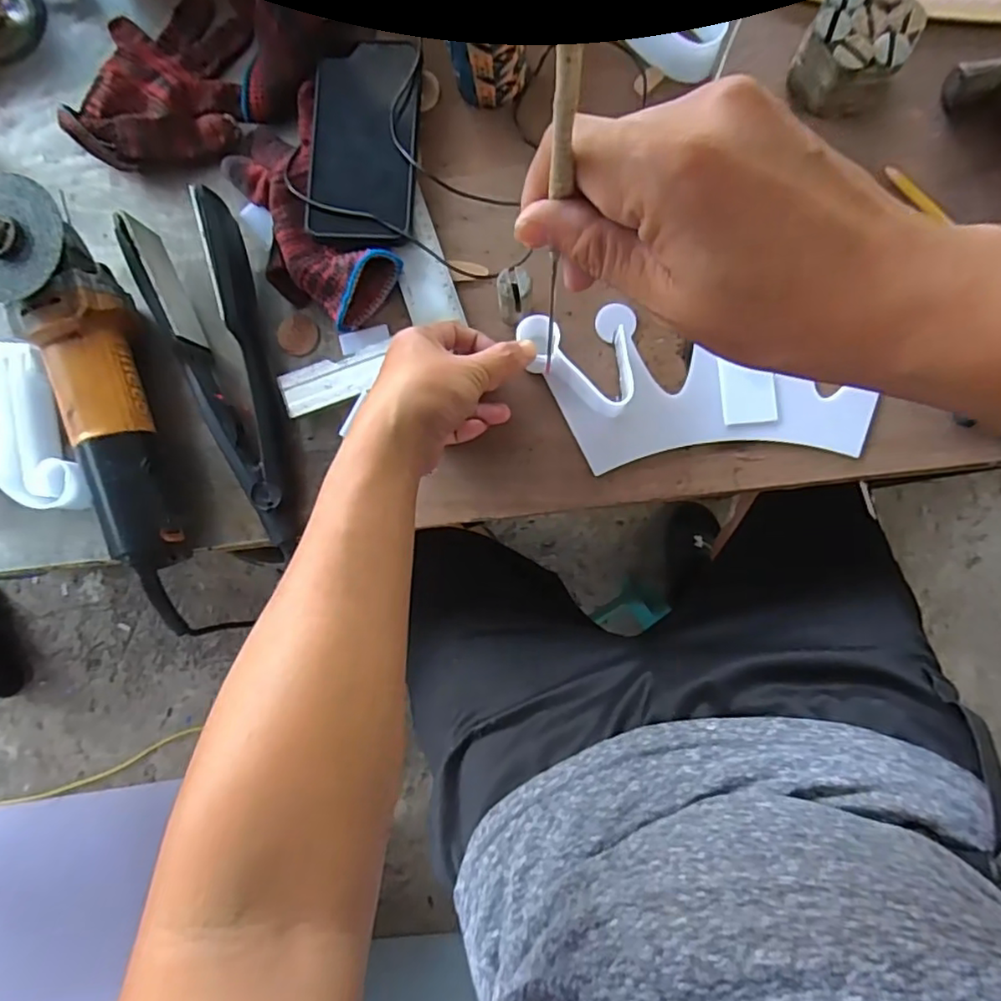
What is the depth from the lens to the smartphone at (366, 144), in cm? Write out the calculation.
Edge pixels: (372, 42), (358, 243)
Actual size parallel to the image plane ≈ 15.4 cm
Size in the image = sqrt((372 - 358)^2 + (243 - 42)^2) = 201 px
Focal length ≈ 620 px
Distance = focal length * actual size / size in the image = 620 * 15.4 / 201 = 47.5 cm
